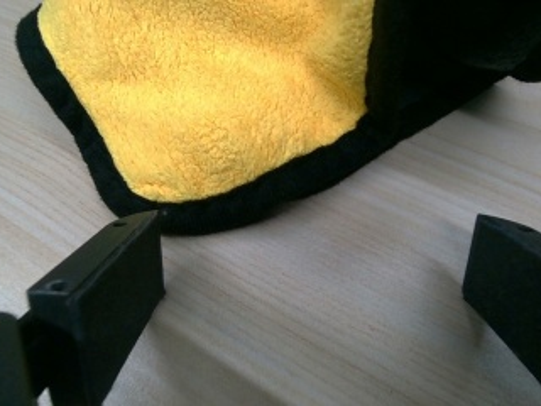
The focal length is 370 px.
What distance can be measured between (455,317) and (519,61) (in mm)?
74

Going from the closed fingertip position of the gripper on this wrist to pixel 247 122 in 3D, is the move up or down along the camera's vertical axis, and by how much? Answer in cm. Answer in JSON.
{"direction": "up", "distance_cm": 3.3}

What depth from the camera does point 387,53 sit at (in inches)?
3.78

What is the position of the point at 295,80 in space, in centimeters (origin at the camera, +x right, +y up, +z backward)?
(0.8, 4.0, -12.0)

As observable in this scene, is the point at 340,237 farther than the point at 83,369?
Yes

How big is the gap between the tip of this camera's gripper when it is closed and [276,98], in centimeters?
4.3

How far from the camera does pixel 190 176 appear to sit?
110 mm

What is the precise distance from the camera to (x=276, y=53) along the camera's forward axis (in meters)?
0.125

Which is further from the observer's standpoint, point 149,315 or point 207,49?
point 207,49

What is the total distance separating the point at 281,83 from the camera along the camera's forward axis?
12.0 centimetres

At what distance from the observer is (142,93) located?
0.120 m

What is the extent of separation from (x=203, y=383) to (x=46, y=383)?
0.040 m

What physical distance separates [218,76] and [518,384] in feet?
0.396

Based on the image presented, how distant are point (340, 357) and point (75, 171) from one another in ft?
0.326

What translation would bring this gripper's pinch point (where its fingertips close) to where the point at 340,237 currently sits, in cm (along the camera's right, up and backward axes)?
(1.0, -0.2, 0.4)

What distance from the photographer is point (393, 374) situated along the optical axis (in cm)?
9.0

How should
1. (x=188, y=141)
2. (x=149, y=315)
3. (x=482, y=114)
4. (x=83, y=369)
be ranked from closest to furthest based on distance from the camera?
(x=83, y=369) → (x=149, y=315) → (x=188, y=141) → (x=482, y=114)

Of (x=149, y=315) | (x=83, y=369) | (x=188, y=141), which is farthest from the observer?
(x=188, y=141)

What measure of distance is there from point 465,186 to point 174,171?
9.2 cm

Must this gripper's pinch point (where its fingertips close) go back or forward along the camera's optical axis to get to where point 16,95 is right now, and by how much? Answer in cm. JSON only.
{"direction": "forward", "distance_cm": 2.4}

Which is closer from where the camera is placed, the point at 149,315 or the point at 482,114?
the point at 149,315

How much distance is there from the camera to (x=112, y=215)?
4.44 inches

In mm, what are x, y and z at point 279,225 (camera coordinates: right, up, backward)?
(3, -7, -110)

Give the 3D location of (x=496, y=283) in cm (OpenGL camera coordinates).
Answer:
(4.9, -1.7, -7.8)

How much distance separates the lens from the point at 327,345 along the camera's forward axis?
9.4cm

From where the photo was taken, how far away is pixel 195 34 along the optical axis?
0.406 feet
